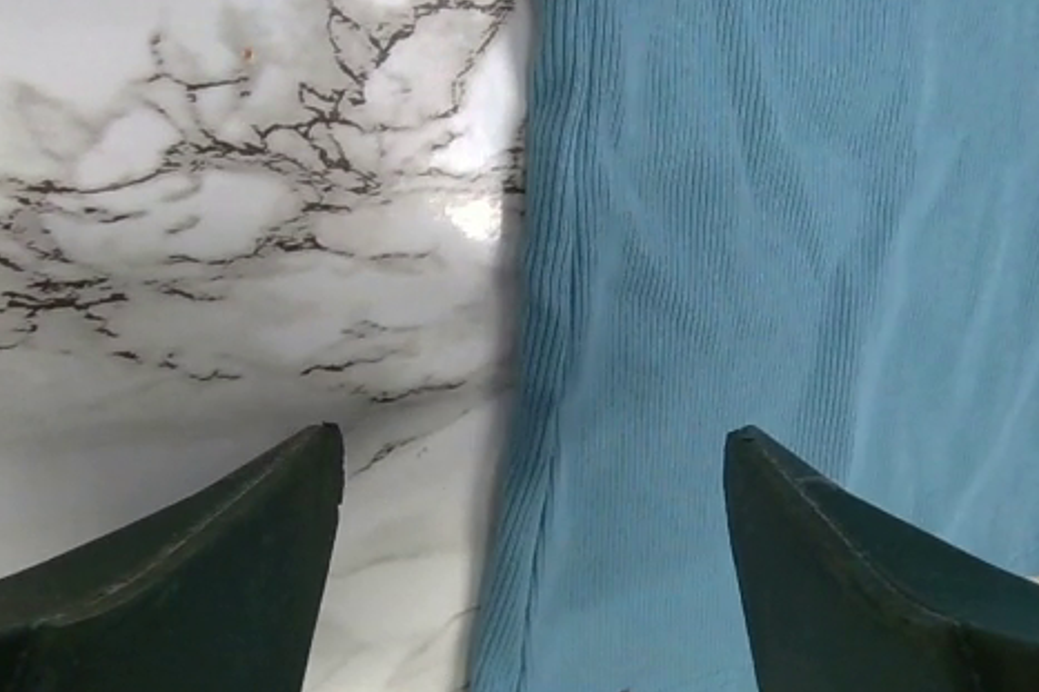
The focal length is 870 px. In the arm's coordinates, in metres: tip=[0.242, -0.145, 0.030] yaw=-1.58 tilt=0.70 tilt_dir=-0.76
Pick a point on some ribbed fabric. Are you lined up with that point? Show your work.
Ribbed fabric: pixel (899, 165)
Spot straight below the gripper: (481, 403)
Gap right in the picture ≈ 0.103 m
Gap up in the picture ≈ 0.035 m
Picture right, in the arm's axes = (cos(yaw), sin(yaw)) = (cos(-1.58), sin(-1.58)) = (-0.009, -1.000)
Picture up, in the arm's axes = (-sin(yaw), cos(yaw)) = (1.000, -0.009)
Move = gap right × picture right + gap up × picture up = 0.103 × (-0.009, -1.000) + 0.035 × (1.000, -0.009) = (0.034, -0.103) m
Target = tip + move = (0.242, -0.145) + (0.034, -0.103) = (0.276, -0.248) m
Length of the move = √(0.034² + (-0.103)²) = 0.108 m
Lined up (within 0.02 m)? 0.108 ≥ 0.02, so no
